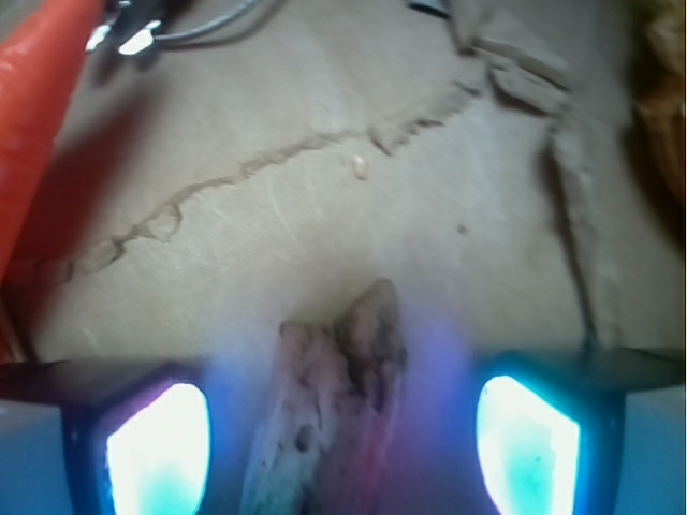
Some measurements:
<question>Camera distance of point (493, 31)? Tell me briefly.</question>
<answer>Point (493, 31) lies at roughly 6.9 centimeters from the camera.</answer>
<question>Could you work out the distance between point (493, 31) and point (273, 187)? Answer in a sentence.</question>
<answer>The direct distance between point (493, 31) and point (273, 187) works out to 5.6 centimeters.</answer>
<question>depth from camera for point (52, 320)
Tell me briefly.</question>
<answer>The z-distance from the camera to point (52, 320) is 7.1 centimeters.</answer>
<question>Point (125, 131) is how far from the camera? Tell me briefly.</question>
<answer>The photo places point (125, 131) at a depth of 7.1 centimeters.</answer>
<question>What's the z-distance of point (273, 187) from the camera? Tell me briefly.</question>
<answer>Point (273, 187) has a depth from the camera of 7.0 centimeters.</answer>
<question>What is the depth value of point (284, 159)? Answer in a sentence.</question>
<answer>As far as I can tell, point (284, 159) is 7.0 centimeters from the camera.</answer>
